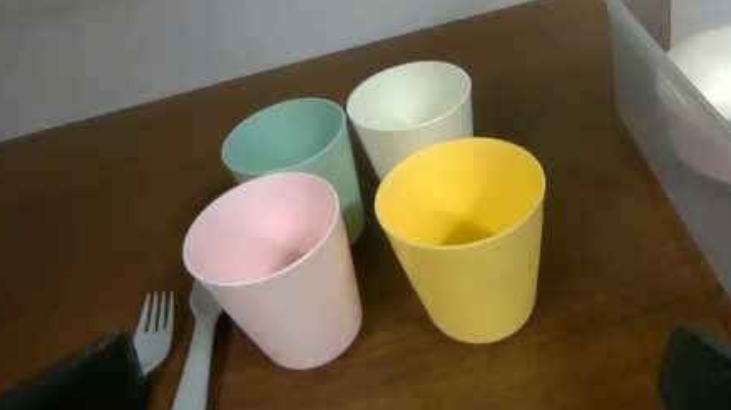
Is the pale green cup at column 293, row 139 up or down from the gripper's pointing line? Down
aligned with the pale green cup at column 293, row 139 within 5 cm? No
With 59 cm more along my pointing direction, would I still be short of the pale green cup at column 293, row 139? No
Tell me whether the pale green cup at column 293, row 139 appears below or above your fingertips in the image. Above
